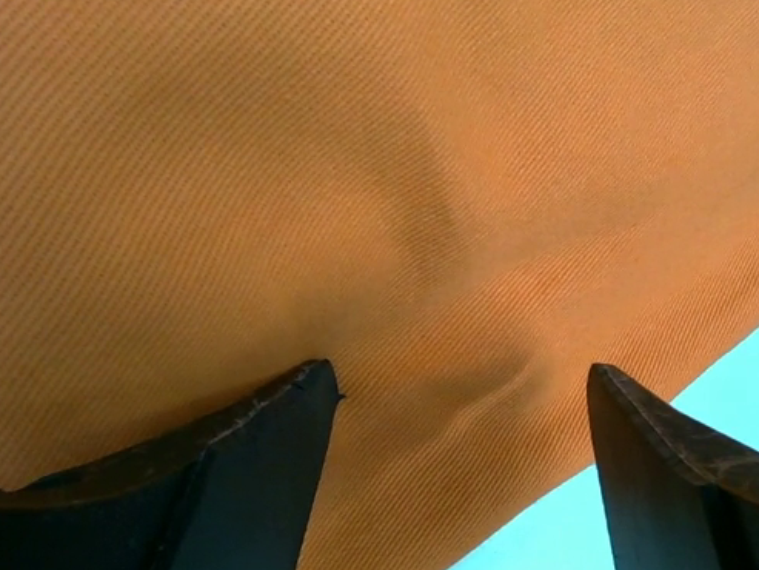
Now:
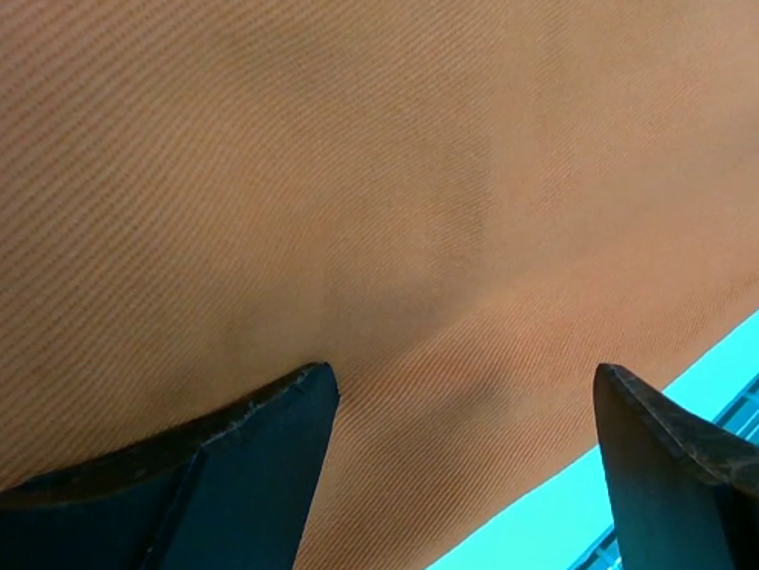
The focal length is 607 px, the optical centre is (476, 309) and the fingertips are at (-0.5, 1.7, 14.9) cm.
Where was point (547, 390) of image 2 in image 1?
[559, 378]
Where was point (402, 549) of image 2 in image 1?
[418, 548]
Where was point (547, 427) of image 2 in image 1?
[560, 418]
